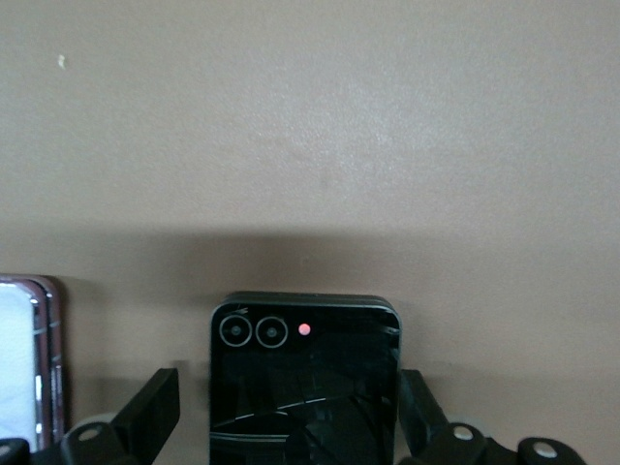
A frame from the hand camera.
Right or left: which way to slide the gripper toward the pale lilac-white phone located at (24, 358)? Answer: left
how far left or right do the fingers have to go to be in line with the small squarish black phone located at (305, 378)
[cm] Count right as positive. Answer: 0.8
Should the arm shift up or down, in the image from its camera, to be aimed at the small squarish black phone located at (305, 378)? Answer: up
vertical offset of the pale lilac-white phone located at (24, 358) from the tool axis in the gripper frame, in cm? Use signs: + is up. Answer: 2.1
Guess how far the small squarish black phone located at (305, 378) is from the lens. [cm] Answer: 13.9
